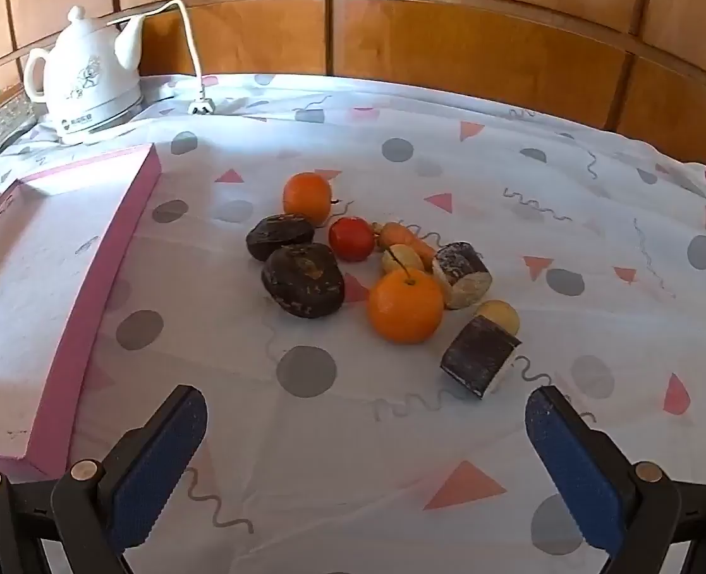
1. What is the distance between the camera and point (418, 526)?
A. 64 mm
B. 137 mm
B
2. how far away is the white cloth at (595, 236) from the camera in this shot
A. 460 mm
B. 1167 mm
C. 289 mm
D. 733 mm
C
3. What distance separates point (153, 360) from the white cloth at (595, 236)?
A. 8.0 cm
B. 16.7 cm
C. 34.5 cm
C
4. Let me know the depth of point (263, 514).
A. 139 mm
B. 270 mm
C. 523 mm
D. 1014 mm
A
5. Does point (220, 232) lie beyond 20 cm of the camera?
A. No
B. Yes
B
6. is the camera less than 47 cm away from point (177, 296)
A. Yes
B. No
A
